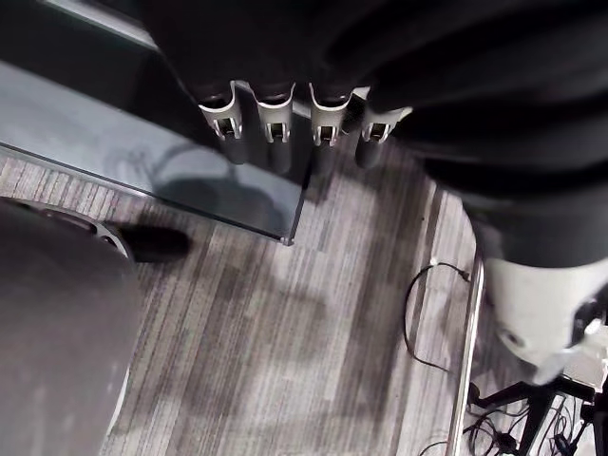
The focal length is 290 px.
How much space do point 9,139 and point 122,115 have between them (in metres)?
0.14

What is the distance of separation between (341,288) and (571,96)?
2.467 ft

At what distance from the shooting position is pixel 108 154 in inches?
17.05

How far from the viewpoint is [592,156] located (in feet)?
0.20

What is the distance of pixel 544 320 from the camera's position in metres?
0.11

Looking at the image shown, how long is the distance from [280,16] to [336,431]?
0.90 meters

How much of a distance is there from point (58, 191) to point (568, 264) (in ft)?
2.27

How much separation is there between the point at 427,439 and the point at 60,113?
118.1 cm

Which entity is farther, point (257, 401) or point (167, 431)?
point (257, 401)

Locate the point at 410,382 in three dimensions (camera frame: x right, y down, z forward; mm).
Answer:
(299, 440, 879)

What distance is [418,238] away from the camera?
3.011 ft

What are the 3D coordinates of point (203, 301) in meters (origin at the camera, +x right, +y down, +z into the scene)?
(-0.235, 0.139, 0.624)

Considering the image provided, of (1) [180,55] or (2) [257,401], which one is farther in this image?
(2) [257,401]

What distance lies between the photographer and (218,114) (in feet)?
0.37

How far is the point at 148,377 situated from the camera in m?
0.57

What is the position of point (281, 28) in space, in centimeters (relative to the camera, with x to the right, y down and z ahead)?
(-0.7, -4.5, 6.3)

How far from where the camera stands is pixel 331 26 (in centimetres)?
6.0

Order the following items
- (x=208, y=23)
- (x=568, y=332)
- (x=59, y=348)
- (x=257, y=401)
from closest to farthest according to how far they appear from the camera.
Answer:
(x=208, y=23), (x=568, y=332), (x=59, y=348), (x=257, y=401)

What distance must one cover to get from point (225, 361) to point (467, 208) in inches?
26.31

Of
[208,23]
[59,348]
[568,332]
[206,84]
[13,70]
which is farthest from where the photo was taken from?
[13,70]

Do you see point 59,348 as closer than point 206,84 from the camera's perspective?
No

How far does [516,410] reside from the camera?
1.10 m

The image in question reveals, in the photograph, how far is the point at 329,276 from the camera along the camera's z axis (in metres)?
0.77
